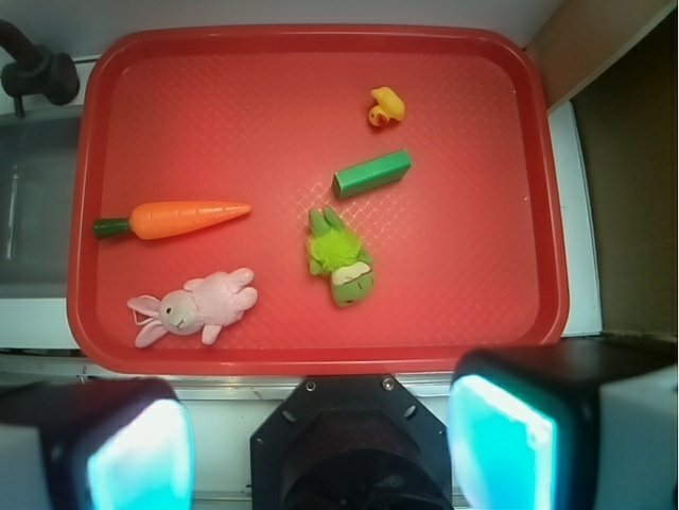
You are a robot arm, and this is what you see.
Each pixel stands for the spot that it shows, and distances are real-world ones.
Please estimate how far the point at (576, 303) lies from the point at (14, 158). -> 526 mm
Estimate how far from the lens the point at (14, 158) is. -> 299 mm
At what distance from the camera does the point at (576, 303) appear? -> 293 mm
